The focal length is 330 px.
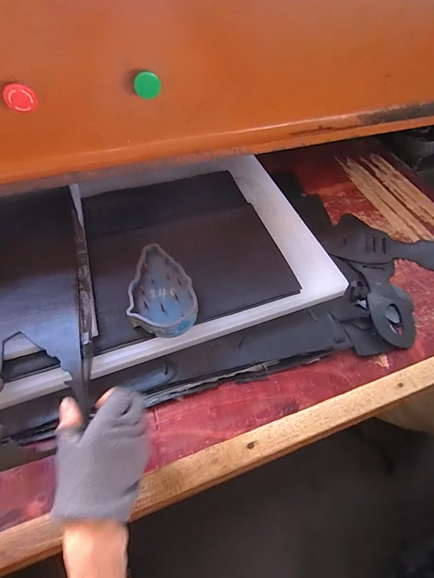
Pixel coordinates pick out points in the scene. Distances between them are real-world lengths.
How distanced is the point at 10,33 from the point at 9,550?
589 millimetres

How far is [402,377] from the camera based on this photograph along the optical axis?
0.472 meters

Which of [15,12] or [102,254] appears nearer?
[15,12]

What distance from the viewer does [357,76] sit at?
58.2 cm

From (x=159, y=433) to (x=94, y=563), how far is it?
0.169m

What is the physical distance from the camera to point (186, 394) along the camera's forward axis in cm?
48.3

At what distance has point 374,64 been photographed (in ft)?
1.862

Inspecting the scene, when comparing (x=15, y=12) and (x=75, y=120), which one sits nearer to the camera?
(x=15, y=12)

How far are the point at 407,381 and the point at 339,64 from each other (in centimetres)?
54.4

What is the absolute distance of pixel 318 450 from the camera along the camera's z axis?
130.9 centimetres

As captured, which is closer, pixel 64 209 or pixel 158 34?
pixel 158 34

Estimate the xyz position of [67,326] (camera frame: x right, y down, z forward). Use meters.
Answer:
(-0.202, 0.049, 0.474)

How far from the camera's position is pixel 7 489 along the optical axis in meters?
0.437

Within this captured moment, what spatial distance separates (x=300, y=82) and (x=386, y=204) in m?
0.323

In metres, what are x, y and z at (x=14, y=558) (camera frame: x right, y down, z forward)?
(-0.206, 0.274, 0.376)

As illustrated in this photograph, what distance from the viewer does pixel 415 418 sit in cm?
101.4

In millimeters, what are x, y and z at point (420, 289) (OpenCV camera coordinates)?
(368, -1, 582)

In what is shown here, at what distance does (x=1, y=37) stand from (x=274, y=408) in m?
0.594

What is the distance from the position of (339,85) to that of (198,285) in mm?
463

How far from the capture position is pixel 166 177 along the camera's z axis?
0.685 metres

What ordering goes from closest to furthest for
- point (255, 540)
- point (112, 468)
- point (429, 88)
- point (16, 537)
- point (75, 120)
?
point (112, 468) → point (16, 537) → point (75, 120) → point (429, 88) → point (255, 540)

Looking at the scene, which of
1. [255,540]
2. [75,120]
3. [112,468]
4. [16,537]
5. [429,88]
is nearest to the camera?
[112,468]

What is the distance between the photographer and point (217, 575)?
1.208 metres
